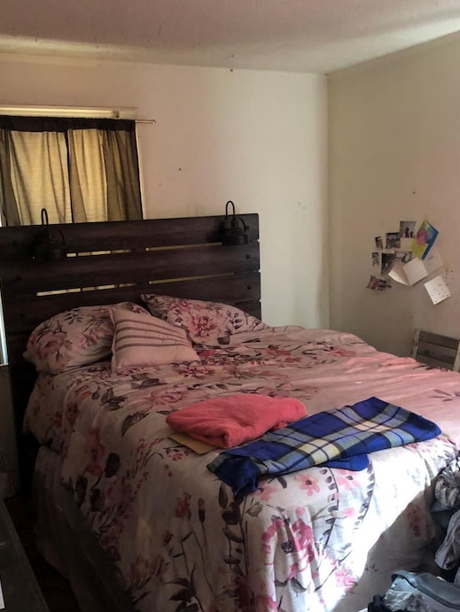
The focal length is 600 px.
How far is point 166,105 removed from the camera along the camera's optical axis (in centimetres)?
354

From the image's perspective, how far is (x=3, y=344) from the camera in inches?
126

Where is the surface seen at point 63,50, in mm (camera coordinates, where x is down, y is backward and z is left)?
(-1322, -3088, 861)

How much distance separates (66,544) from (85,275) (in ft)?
4.63

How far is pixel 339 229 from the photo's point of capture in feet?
13.7

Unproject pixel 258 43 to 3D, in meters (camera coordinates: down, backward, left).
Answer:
(-1.38, -3.17, -0.15)

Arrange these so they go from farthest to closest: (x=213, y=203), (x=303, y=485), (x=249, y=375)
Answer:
(x=213, y=203) > (x=249, y=375) > (x=303, y=485)

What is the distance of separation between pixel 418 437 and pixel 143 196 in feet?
7.43

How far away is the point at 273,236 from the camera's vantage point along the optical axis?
400cm

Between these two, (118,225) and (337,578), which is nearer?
(337,578)

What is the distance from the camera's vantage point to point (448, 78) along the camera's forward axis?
3.26 meters

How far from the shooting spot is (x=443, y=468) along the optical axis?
71.3 inches

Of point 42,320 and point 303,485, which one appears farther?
point 42,320

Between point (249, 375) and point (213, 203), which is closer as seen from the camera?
point (249, 375)

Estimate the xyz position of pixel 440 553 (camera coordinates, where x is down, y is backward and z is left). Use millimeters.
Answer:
(710, -1703, -603)

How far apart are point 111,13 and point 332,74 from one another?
6.23 ft

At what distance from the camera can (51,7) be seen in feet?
8.09

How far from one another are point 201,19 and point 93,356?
1645 millimetres

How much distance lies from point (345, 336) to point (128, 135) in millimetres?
1658

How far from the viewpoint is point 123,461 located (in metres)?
2.06

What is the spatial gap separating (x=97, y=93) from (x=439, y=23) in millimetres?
1830

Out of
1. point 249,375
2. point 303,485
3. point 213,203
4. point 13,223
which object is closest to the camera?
point 303,485

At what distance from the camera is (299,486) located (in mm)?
1593
